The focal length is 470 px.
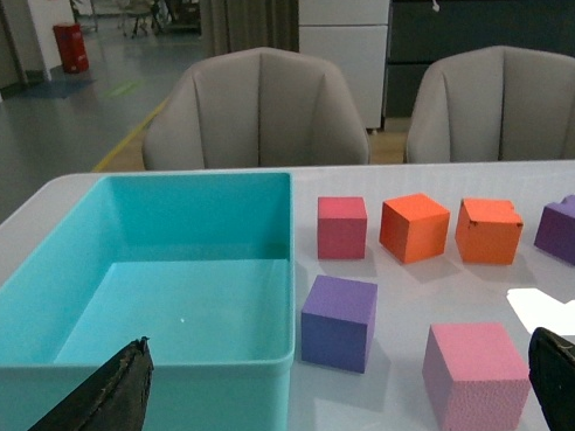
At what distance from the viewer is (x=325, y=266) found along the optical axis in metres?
0.567

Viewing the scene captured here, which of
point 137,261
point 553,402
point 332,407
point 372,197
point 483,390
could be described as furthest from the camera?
point 372,197

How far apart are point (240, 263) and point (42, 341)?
235mm

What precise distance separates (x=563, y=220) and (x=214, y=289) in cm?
41.6

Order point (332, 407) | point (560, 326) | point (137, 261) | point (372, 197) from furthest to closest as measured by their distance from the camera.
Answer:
point (372, 197), point (137, 261), point (560, 326), point (332, 407)

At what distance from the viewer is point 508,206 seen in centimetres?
56.3

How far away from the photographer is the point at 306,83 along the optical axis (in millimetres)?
1022

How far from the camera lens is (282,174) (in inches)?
22.06

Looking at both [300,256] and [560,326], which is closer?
[560,326]

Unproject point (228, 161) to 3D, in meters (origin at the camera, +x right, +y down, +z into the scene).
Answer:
(-0.134, -0.122, 1.068)

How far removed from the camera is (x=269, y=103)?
1.042 metres

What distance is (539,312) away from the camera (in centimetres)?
48.3

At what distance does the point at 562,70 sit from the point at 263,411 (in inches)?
39.48

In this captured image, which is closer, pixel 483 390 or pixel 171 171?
pixel 483 390

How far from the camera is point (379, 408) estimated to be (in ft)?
1.243

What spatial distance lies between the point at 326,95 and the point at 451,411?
781 millimetres

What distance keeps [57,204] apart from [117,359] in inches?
28.45

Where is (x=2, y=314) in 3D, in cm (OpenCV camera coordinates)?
(-22.1, 7.7, 35.5)

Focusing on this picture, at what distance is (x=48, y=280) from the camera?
16.76 inches

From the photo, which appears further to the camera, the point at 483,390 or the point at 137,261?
the point at 137,261

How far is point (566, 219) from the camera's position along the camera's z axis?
54.3 centimetres

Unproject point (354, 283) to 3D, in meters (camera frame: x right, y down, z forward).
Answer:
(0.062, 0.062, 0.427)

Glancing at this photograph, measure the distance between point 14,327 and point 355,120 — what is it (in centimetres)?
78.1
